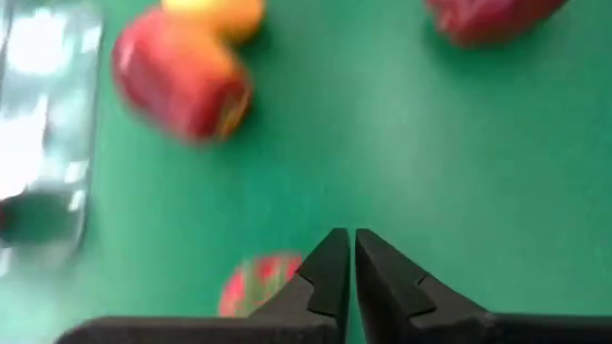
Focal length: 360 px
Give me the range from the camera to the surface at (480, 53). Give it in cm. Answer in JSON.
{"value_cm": 23.6}
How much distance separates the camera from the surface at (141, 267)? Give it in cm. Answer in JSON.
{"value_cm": 26.3}
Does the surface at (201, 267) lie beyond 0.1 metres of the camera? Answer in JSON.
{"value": true}
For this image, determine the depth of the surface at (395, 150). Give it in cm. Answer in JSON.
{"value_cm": 23.6}
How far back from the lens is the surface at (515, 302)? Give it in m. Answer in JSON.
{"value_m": 0.197}
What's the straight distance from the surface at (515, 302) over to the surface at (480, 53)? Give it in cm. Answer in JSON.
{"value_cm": 16.0}
